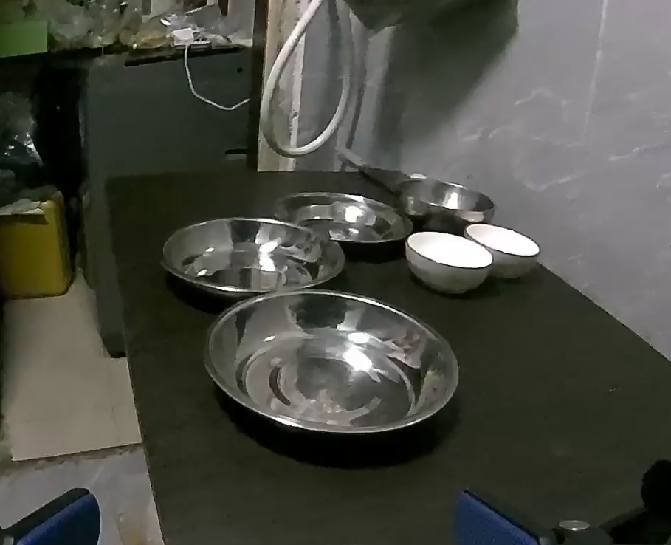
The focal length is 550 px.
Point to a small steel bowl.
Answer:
(443, 199)

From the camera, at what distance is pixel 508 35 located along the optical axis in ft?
2.174

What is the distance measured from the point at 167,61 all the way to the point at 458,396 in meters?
1.211

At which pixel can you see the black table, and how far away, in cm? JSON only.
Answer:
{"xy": [568, 442], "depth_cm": 34.1}

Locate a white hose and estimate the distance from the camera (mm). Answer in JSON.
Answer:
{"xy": [274, 80], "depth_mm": 909}

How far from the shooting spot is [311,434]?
0.294 m

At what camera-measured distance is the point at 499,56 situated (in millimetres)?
686

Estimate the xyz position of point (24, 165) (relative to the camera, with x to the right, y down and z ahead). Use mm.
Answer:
(-1037, -402, 1647)

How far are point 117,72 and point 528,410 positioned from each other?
1245mm

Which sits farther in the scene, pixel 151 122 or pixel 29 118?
pixel 29 118

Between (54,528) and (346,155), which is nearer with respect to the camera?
(54,528)

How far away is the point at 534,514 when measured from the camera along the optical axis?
0.277 m

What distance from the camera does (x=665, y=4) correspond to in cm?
44.2

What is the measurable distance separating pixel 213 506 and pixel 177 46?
139.2 cm

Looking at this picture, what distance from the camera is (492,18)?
0.685 meters

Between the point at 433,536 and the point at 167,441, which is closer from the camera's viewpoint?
the point at 433,536

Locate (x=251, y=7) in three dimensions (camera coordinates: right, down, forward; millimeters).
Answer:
(-236, -823, 1549)

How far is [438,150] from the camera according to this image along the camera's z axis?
0.833 meters

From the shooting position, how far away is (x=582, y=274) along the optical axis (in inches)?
23.50

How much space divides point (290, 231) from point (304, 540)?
1.144ft
